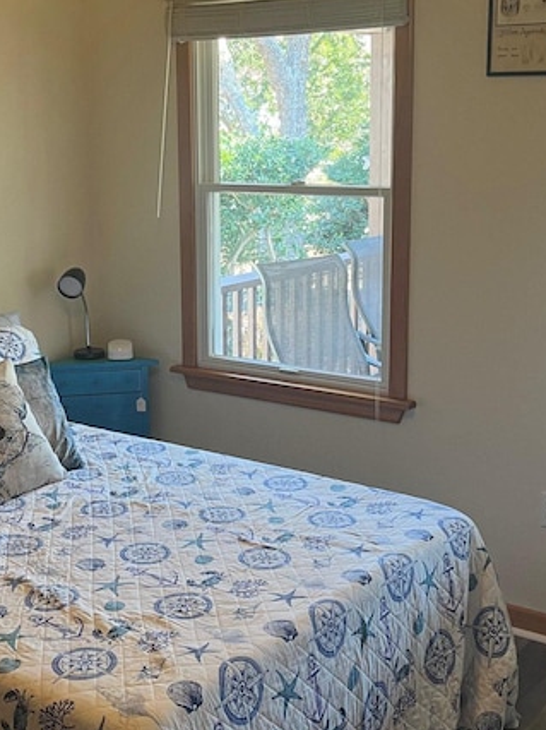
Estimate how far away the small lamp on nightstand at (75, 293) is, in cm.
420.7
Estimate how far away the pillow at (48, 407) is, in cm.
322.3
